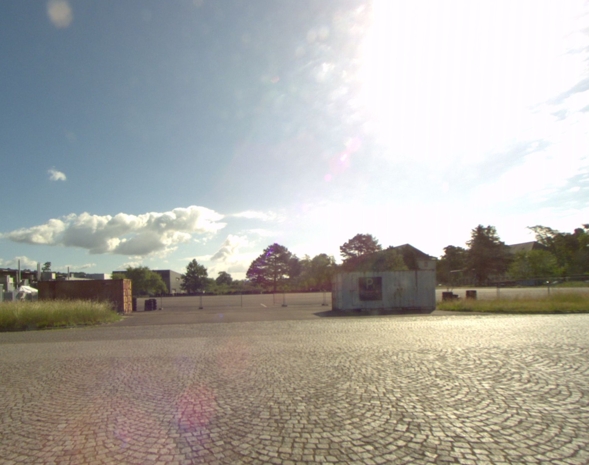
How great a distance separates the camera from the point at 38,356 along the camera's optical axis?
8261 millimetres

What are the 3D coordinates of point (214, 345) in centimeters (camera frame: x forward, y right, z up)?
(1002, -245, -336)

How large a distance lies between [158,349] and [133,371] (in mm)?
2646

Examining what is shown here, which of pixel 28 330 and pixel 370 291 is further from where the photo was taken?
pixel 370 291

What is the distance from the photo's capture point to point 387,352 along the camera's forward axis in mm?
8829

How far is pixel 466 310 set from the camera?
22.0m

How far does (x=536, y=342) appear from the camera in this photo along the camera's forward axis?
10.4 m

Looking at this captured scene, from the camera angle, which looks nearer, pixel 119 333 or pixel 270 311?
pixel 119 333

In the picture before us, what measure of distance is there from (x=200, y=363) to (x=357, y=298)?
16.7 meters

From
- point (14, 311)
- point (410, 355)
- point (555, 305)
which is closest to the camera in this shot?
point (410, 355)

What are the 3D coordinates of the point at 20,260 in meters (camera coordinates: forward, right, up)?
(65.41, -57.09, -5.04)

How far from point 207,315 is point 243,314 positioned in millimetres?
2978

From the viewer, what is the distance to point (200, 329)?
14916 millimetres

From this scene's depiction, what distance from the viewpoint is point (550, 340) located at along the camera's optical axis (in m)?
10.7

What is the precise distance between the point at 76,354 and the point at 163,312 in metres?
17.6

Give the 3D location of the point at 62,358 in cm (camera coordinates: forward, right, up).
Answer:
(812, -615, -324)

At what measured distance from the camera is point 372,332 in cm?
1277

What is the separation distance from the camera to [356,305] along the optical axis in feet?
75.1

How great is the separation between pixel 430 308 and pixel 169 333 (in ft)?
56.4

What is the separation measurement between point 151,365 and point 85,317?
1302 cm

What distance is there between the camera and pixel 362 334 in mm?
12365

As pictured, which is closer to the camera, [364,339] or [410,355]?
[410,355]

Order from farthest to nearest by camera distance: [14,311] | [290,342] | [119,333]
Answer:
[14,311] → [119,333] → [290,342]
